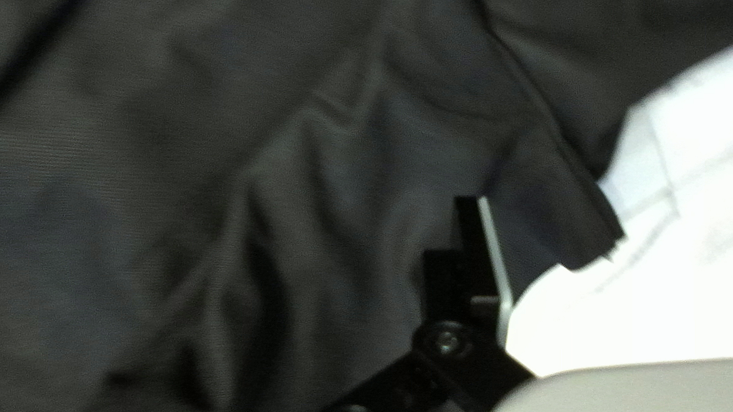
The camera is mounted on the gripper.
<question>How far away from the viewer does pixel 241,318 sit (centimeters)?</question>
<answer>20.9 centimetres</answer>
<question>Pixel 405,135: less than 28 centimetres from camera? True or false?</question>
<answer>True</answer>
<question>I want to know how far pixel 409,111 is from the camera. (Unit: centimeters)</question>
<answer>19.6 centimetres</answer>
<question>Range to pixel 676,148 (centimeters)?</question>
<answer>25.4 centimetres</answer>
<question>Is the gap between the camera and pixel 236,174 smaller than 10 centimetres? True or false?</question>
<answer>False</answer>
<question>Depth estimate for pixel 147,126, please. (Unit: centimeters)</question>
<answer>18.6 centimetres</answer>
